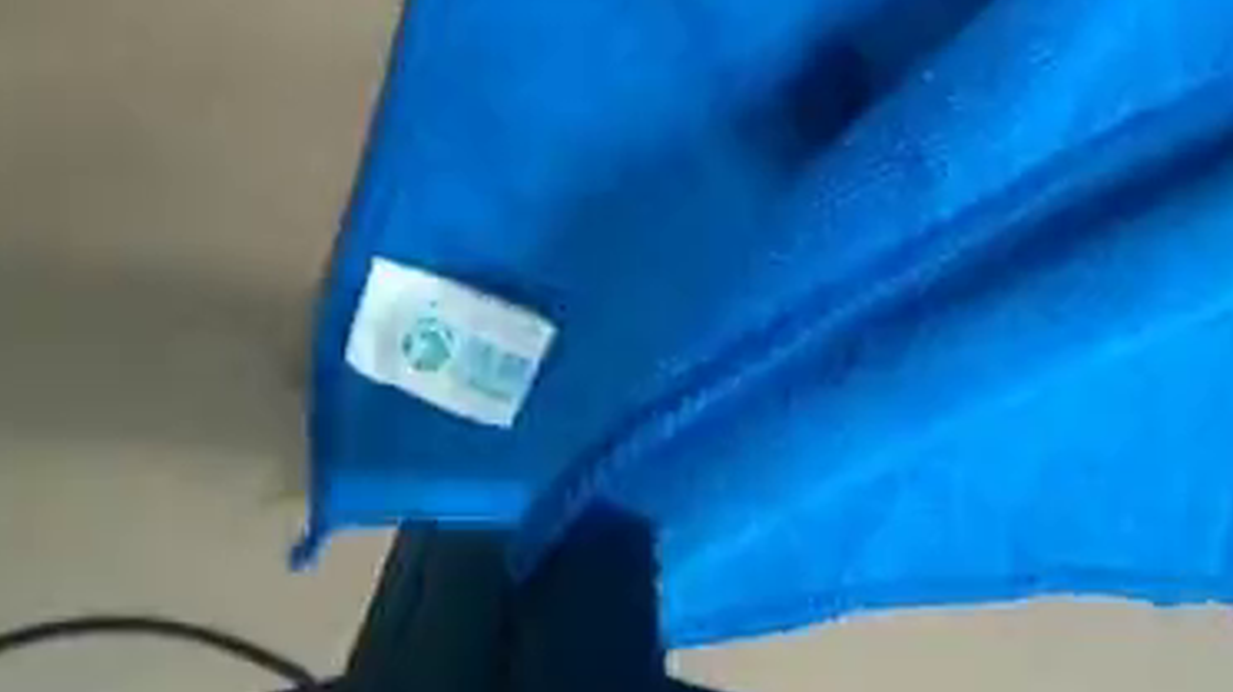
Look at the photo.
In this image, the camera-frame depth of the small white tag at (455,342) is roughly 23.0 cm.
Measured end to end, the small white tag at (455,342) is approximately 3.6 cm.
